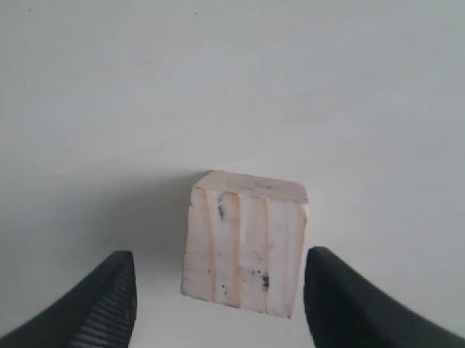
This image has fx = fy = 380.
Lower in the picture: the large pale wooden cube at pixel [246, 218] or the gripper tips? The gripper tips
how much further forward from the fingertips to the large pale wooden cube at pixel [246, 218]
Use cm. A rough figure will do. 4 cm
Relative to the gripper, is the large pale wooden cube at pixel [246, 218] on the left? No
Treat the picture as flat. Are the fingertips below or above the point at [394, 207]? Below
